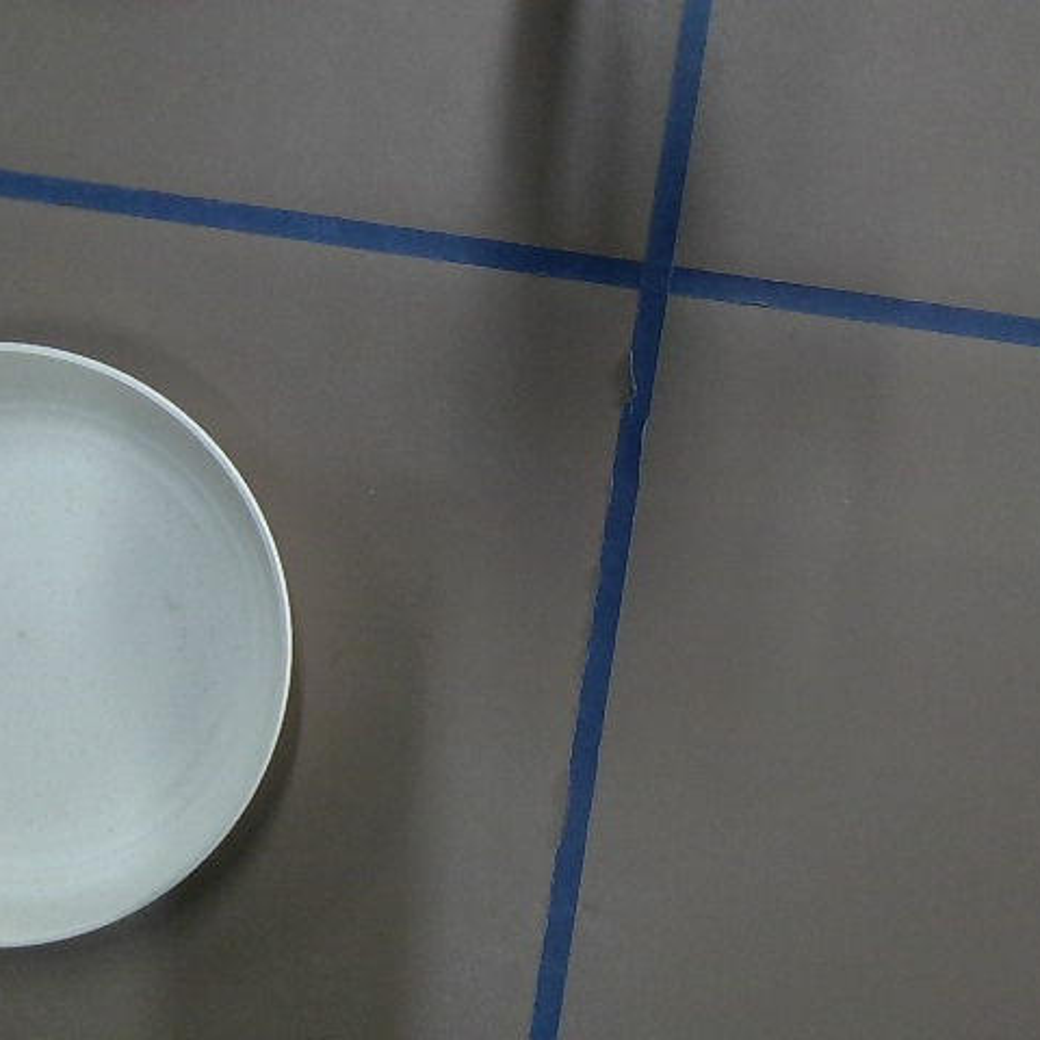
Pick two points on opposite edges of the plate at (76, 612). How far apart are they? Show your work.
True size ≈ 19.7 cm
Opposite edges: (73, 356), (73, 934)
Apparent size = 934 - 356 = 578 px
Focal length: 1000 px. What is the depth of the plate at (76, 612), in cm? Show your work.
Depth = focal length × true size / apparent size = 1000 × 19.7 / 578 = 34.1 cm
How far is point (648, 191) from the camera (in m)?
0.356
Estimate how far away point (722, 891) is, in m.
0.357
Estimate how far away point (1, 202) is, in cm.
35.8
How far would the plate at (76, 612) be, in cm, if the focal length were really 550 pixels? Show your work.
Depth = focal length × true size / apparent size = 550 × 19.7 / 578 = 18.7 cm
